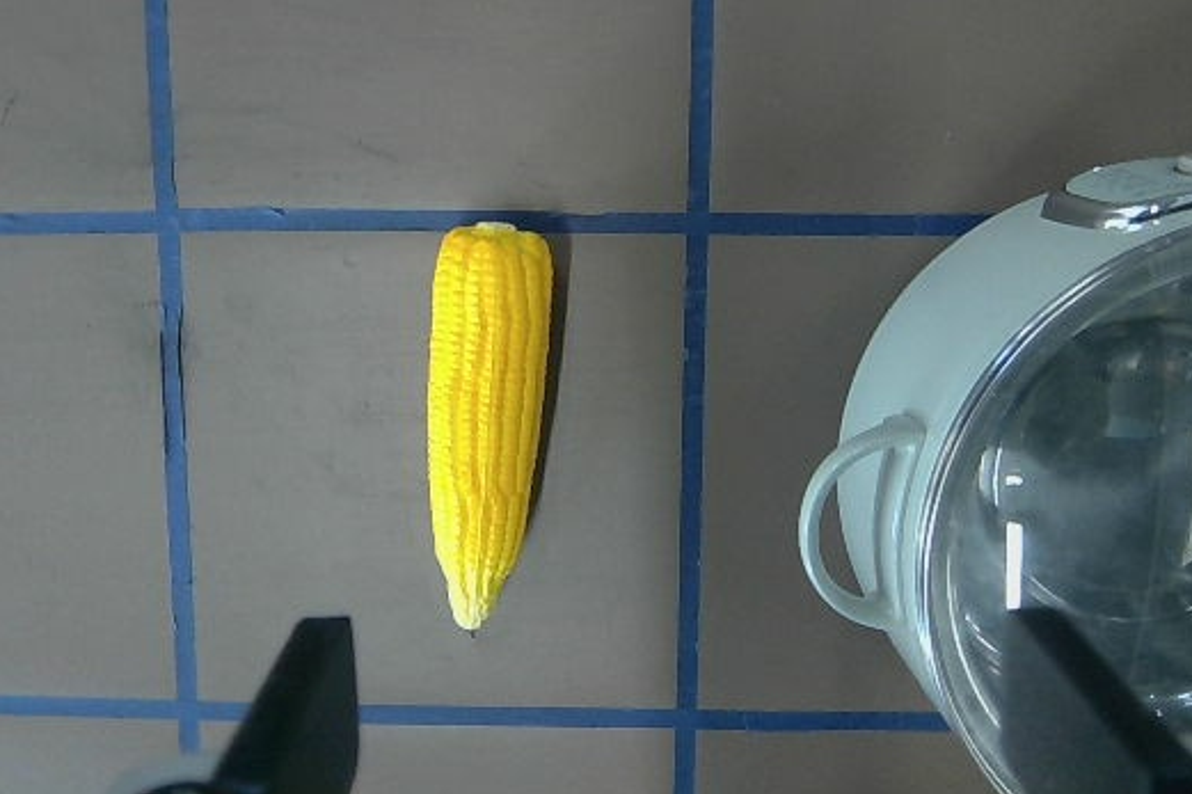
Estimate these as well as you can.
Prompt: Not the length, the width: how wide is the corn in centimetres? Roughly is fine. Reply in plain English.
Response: About 5 centimeters.

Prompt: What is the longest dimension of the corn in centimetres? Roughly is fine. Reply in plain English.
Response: It's about 18 centimeters long.

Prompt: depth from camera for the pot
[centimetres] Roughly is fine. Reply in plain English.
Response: Somewhere near 39 centimeters.

